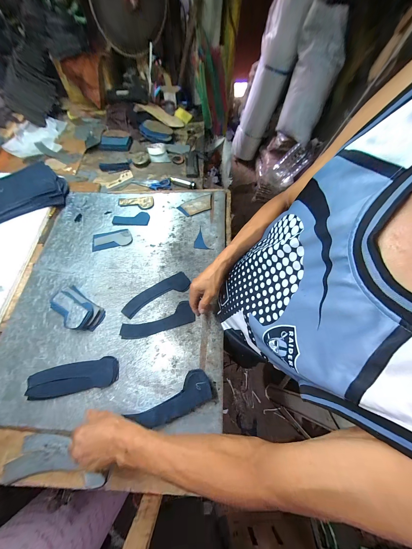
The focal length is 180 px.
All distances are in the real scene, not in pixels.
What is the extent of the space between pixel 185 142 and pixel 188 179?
1.029 feet

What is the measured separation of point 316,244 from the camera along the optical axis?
213 mm

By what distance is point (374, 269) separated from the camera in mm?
160

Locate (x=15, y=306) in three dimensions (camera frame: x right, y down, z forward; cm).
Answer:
(-57.3, 9.7, 54.0)

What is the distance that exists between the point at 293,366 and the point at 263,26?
230.5 cm

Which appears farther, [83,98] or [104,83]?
[83,98]

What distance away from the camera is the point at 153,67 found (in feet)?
2.928

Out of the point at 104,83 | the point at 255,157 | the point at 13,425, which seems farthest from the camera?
the point at 255,157

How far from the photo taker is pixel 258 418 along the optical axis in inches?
45.16

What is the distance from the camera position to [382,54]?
1051mm

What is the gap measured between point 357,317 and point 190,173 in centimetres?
79.5

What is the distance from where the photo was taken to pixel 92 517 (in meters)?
0.633

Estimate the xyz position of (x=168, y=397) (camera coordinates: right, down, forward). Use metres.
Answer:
(-0.091, 0.302, 0.442)

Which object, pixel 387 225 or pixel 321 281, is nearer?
pixel 387 225

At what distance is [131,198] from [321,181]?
65.9cm

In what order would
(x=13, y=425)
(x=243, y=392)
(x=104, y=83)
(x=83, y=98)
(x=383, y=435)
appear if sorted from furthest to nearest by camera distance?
(x=243, y=392) → (x=83, y=98) → (x=104, y=83) → (x=13, y=425) → (x=383, y=435)

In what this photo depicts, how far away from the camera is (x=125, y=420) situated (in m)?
0.332

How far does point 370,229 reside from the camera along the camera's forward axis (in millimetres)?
163

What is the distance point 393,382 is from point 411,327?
4.8 cm

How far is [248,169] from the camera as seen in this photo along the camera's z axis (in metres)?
2.075

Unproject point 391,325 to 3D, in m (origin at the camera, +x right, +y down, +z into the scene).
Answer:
(0.153, 0.042, 0.148)

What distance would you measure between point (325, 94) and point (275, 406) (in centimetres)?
231.4

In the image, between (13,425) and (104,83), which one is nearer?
(13,425)
